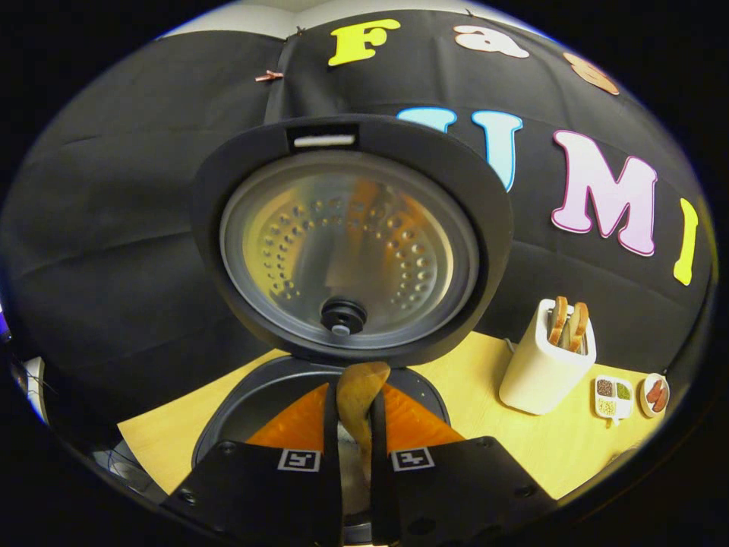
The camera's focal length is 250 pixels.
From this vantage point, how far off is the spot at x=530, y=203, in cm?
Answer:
48.1 cm
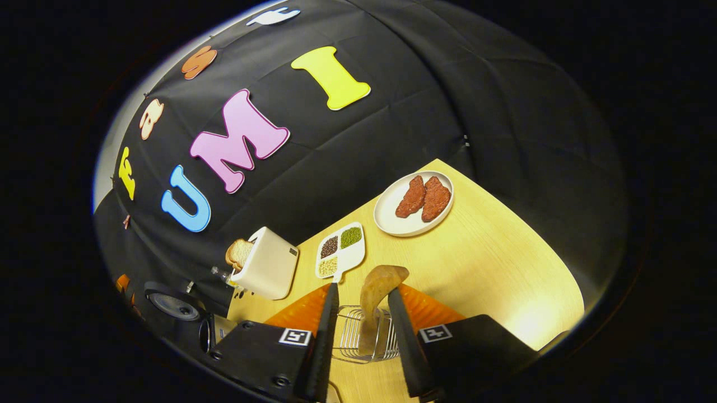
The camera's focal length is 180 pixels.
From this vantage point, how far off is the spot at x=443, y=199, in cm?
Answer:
33.6 cm
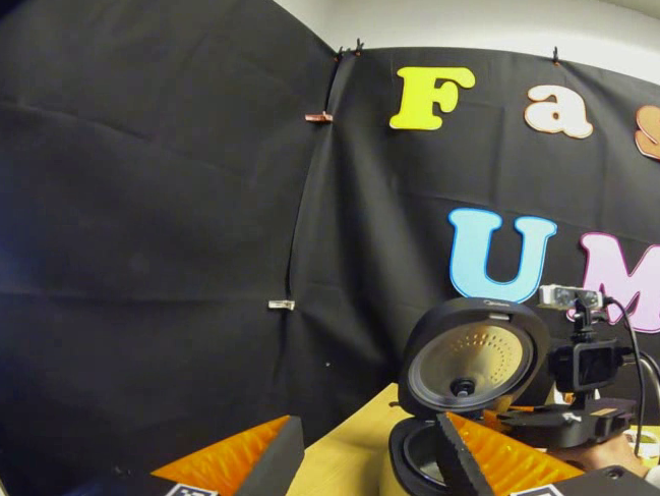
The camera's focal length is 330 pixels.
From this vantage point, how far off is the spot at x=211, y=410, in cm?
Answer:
82.6 cm
